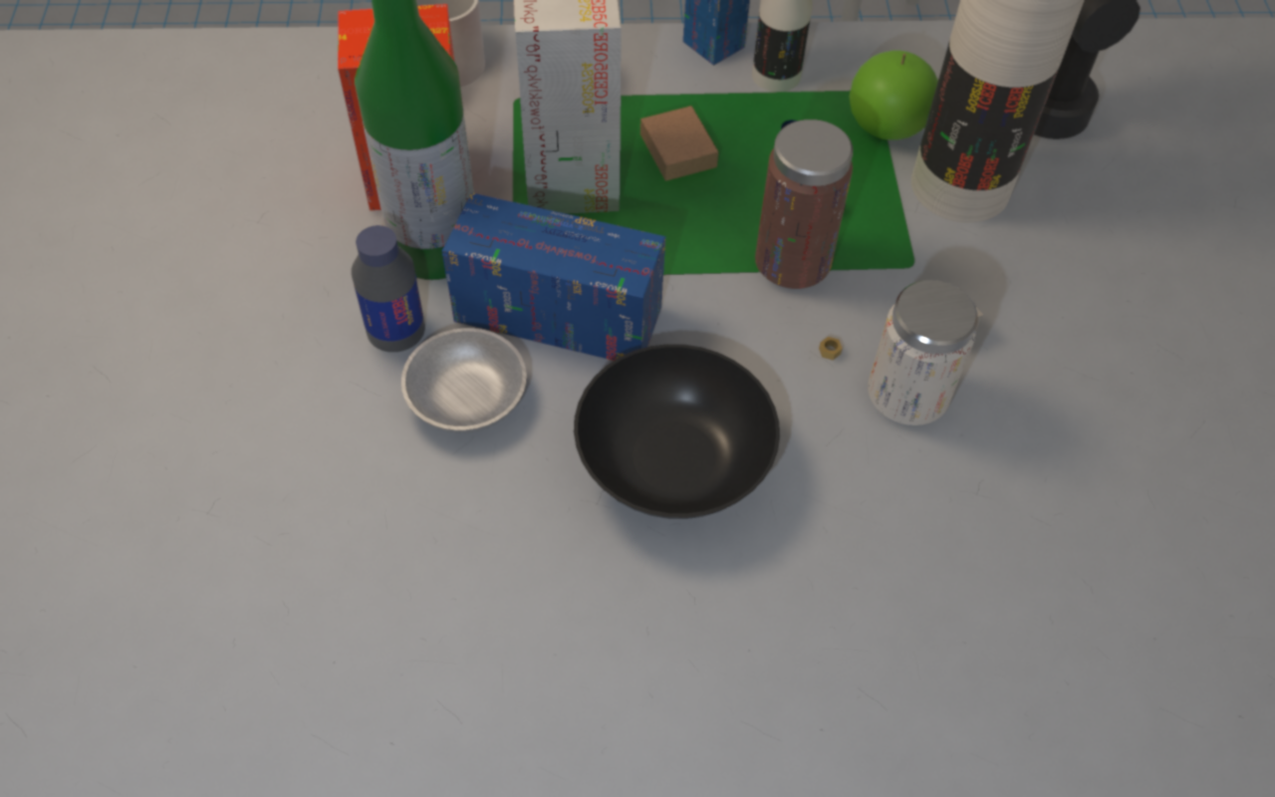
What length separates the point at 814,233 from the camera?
39.51 inches

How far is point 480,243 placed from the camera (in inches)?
38.26

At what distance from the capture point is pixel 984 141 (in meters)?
1.036

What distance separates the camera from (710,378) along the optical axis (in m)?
0.982

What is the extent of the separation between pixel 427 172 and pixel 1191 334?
63.2 cm

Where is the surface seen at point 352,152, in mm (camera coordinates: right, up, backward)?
(-257, 221, -1148)

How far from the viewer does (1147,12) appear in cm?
249.7

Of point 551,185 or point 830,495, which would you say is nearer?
point 830,495

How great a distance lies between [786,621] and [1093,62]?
0.587 metres

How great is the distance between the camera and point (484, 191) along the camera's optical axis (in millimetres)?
1124

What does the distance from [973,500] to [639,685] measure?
0.291 metres

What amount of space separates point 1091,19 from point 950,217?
19.6 cm

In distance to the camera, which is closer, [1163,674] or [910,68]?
[1163,674]

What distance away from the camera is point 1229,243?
3.631 feet

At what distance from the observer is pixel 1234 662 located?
2.910 feet

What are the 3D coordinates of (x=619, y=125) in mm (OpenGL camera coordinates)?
(-15, 221, -1028)

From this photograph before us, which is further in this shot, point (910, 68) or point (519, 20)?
point (910, 68)
